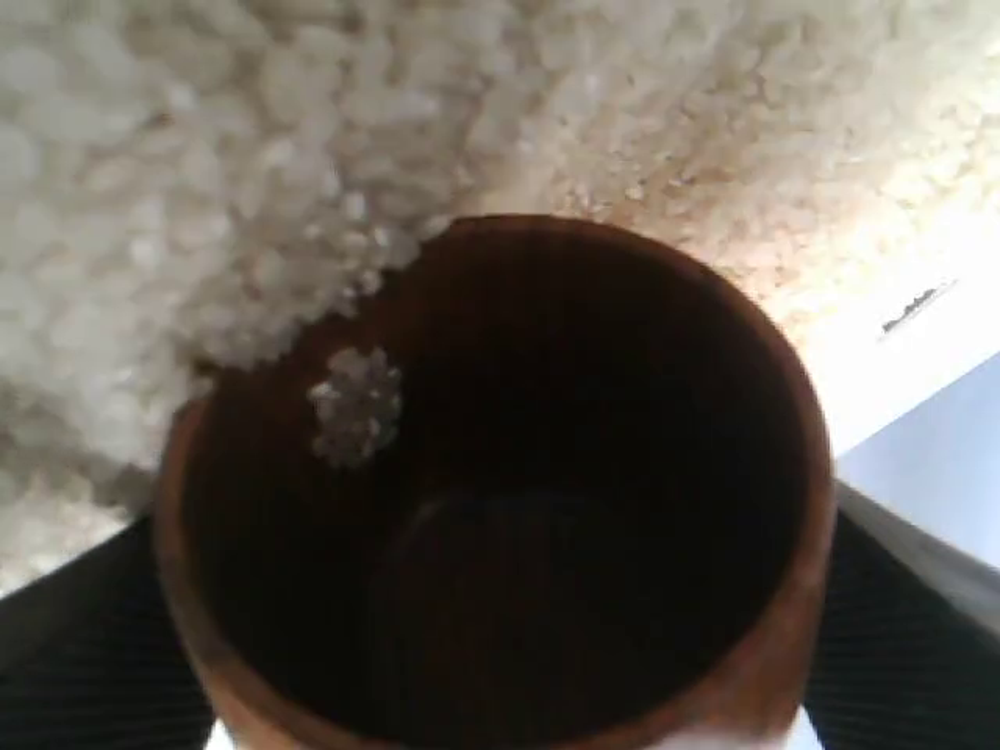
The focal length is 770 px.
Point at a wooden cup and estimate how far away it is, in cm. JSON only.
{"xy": [516, 500], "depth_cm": 13.6}
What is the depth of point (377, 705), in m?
0.119
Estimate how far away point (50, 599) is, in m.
0.080
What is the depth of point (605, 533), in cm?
13.3
